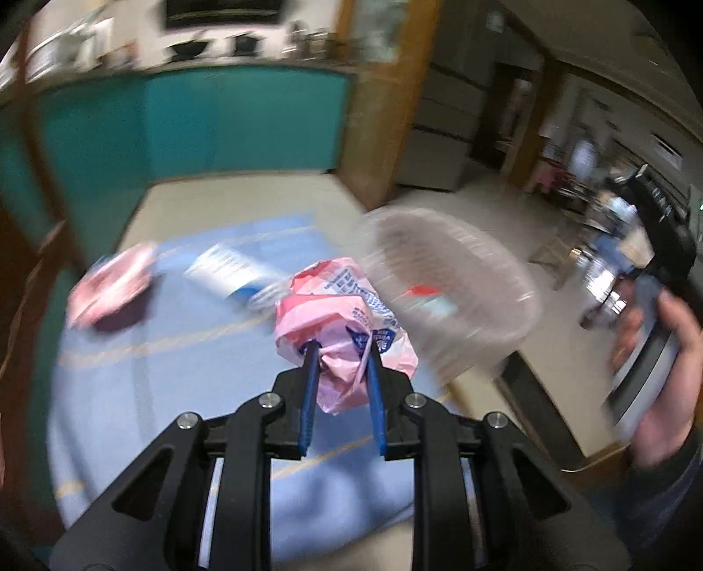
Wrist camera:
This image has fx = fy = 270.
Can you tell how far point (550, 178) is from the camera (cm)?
264.1 centimetres.
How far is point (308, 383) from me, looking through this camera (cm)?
9.0 centimetres.
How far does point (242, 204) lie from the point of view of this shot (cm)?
136.3 centimetres.
